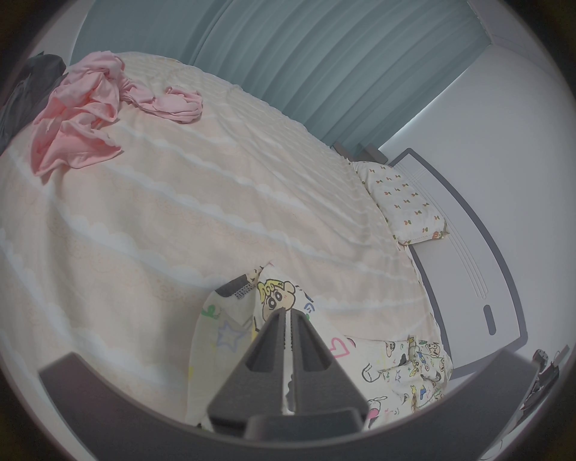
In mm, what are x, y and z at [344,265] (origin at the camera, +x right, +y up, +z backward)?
(96, -59, -249)

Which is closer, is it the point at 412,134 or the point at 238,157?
the point at 238,157

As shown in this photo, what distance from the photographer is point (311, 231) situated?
0.246m

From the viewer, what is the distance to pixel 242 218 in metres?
0.178

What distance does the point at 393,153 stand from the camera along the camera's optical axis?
3.580ft

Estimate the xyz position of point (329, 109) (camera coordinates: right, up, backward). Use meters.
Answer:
(0.327, 0.938, -0.991)

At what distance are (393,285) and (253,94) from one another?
133.3 cm

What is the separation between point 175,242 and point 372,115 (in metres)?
1.622

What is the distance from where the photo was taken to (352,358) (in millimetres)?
115

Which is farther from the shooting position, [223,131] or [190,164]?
[223,131]

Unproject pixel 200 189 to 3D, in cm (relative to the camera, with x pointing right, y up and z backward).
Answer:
(-10.1, 4.8, -16.5)

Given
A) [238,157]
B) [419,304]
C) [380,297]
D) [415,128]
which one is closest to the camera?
[238,157]

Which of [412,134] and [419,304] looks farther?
[412,134]

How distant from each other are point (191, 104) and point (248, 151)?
0.148 meters

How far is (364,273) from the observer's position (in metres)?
0.278

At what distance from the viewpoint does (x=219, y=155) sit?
0.720ft

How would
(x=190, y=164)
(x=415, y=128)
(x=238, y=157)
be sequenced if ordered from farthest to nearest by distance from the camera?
1. (x=415, y=128)
2. (x=238, y=157)
3. (x=190, y=164)

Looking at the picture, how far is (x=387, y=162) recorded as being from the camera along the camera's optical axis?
111.6 centimetres

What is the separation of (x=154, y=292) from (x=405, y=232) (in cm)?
84.1

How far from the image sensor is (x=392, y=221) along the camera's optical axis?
65.8cm

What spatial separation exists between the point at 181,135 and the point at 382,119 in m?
1.590

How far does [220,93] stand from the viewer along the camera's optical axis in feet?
1.340

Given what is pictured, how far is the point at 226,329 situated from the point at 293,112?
1.327 metres
